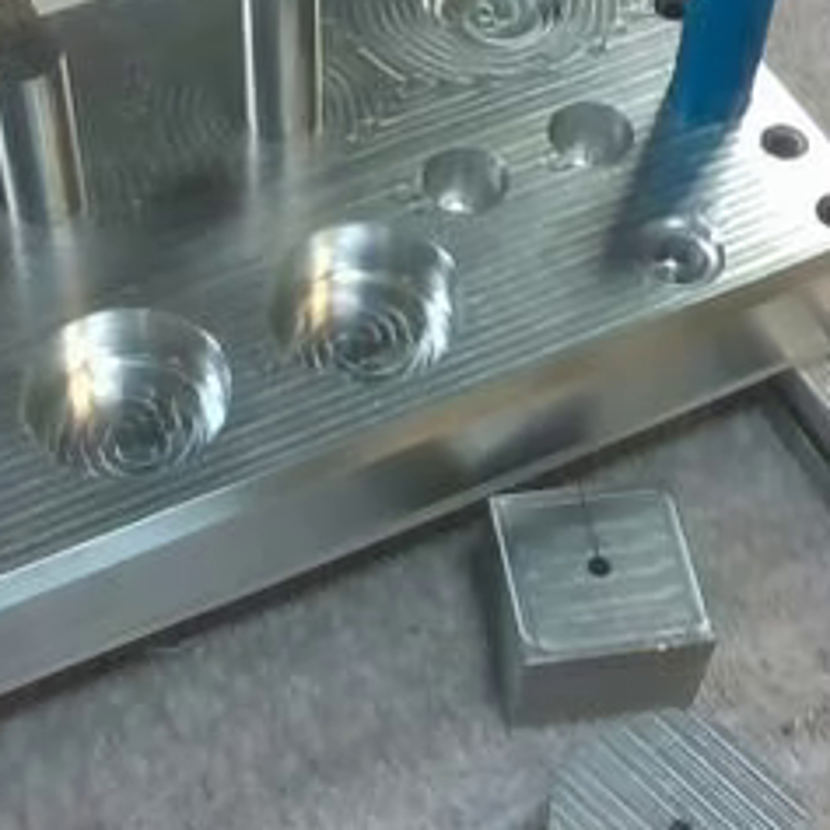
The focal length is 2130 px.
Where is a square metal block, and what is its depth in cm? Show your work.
Position in the image: (604, 628)
Edge pixels: (491, 612), (697, 592)
Size in pixels = sqrt((697 - 491)^2 + (612 - 592)^2) = 207 px
Actual size ≈ 4.2 cm
Depth = focal length * actual size / size in pixels = 2130 * 4.2 / 207 = 43.2 cm
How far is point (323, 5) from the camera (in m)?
0.48
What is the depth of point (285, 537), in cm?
42.4
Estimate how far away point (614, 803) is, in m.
0.40
